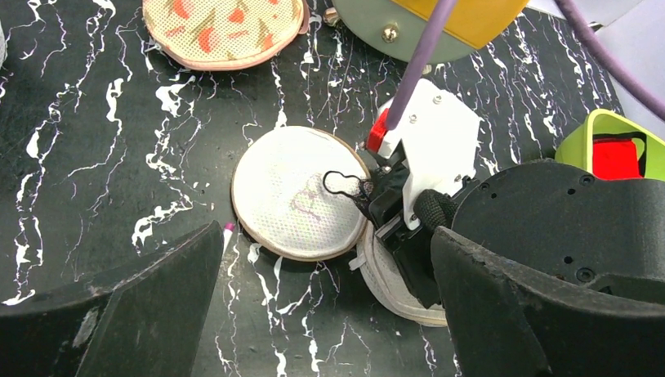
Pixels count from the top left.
| the surface at (508,311) observed depth (mm) | 84 |
| the surface at (104,245) observed depth (mm) | 313 |
| the surface at (28,190) observed depth (mm) | 307 |
| the surface at (116,216) observed depth (mm) | 325 |
| the surface at (421,349) observed depth (mm) | 385 |
